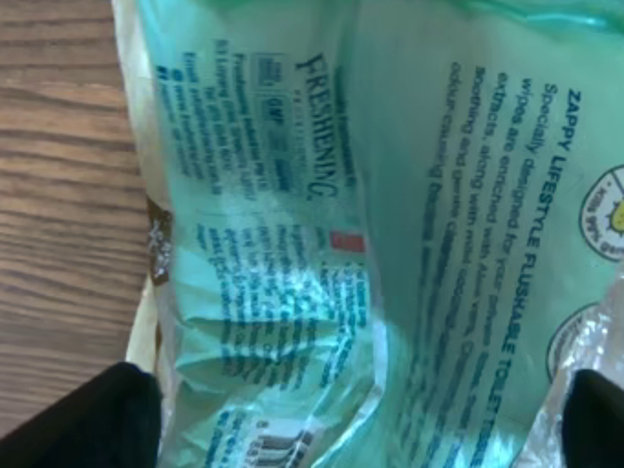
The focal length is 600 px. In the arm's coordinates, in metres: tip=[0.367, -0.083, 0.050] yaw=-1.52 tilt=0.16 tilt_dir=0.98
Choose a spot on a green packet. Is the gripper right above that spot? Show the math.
Green packet: at (430, 119)
Spot straight below the gripper: (353, 369)
Offset right in the picture ≈ 0.010 m
Offset up in the picture ≈ 0.047 m
Picture right, in the arm's axes = (cos(yaw), sin(yaw)) = (cos(-1.52), sin(-1.52)) = (0.051, -0.999)
Picture up, in the arm's axes = (-sin(yaw), cos(yaw)) = (0.999, 0.051)
Move = offset right × picture right + offset up × picture up = 0.010 × (0.051, -0.999) + 0.047 × (0.999, 0.051) = (0.047, -0.008) m
New position = tip + move = (0.367, -0.083) + (0.047, -0.008) = (0.414, -0.091) m
Distance to move = √(0.047² + (-0.008)²) = 0.048 m
Lined up (within 0.02 m)? 0.048 ≥ 0.02, so no
